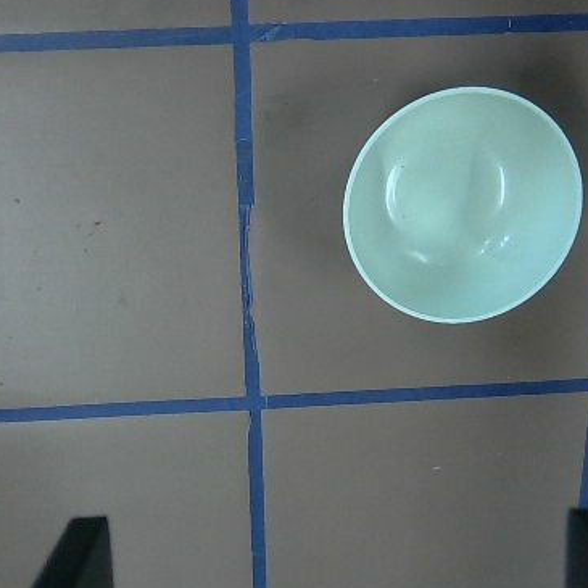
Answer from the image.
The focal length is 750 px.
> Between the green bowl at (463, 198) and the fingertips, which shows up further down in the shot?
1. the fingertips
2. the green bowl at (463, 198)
1
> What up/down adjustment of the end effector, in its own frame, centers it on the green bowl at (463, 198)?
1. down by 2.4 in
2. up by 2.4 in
2
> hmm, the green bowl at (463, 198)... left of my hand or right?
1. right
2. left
1
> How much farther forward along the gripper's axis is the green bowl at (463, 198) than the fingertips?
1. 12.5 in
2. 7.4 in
1
